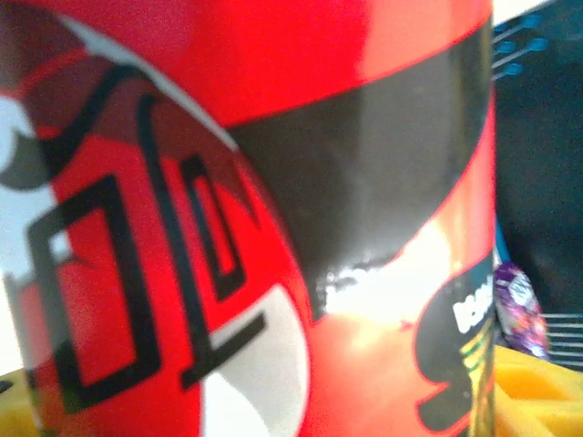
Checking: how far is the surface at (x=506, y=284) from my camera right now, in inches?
21.0 inches

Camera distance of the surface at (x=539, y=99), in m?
0.550 metres

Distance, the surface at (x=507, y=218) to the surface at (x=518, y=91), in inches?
8.4 inches

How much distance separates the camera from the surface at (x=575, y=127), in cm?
52.9 centimetres

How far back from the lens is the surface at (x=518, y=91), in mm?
566 millimetres

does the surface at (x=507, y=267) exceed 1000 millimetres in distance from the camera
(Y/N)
N

